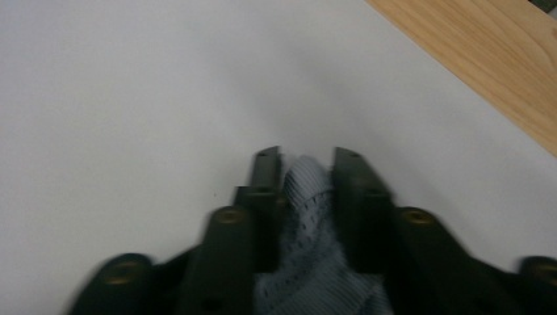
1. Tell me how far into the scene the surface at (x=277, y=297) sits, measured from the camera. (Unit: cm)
7.9 centimetres.
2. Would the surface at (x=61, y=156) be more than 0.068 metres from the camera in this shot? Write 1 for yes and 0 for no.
1
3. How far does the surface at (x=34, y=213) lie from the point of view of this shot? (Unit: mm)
104 millimetres.
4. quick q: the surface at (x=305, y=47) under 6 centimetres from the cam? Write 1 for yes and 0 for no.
0
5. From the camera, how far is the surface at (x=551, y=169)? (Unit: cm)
11.8 centimetres.
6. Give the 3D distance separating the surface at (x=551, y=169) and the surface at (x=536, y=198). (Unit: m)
0.016 metres.
